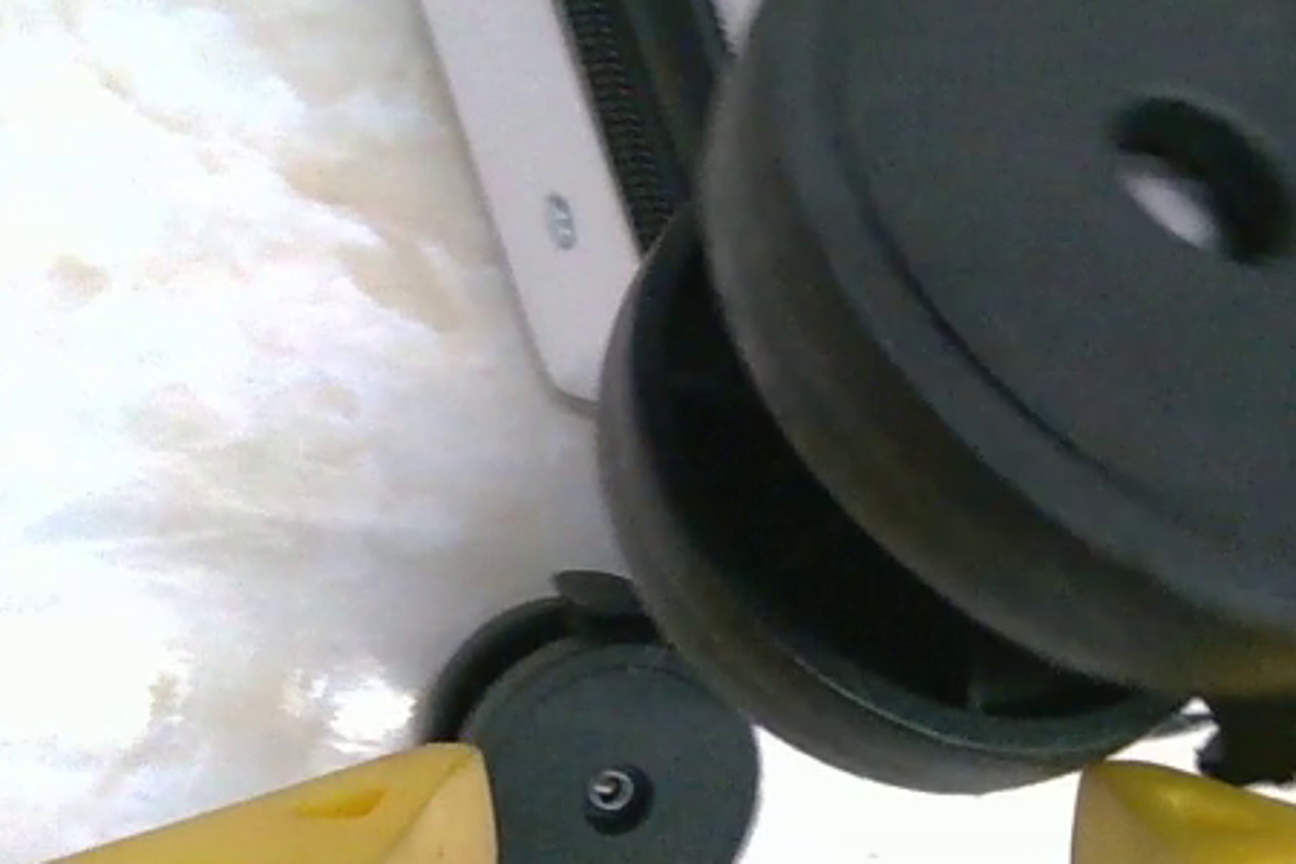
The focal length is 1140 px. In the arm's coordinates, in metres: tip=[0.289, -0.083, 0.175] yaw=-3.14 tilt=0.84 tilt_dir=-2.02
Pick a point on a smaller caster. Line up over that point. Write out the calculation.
Smaller caster: at (606, 804)
Going straight down, the gripper lands at: (440, 756)
Gap right in the image ≈ 0.022 m
Gap up in the image ≈ -0.007 m
Image right, in the arm's axes = (cos(yaw), sin(yaw)) = (cos(-3.14), sin(-3.14)) = (-1.000, -0.002)
Image up, in the arm's axes = (-sin(yaw), cos(yaw)) = (0.002, -1.000)
Move = gap right * image right + gap up * image up = 0.022 * (-1.000, -0.002) + (-0.007) * (0.002, -1.000) = (-0.022, 0.007) m
New position = tip + move = (0.289, -0.083) + (-0.022, 0.007) = (0.267, -0.076) m
Length of the move = sqrt((-0.022)^2 + 0.007^2) = 0.023 m
Lined up already (within 0.02 m)? 0.023 >= 0.02, so no
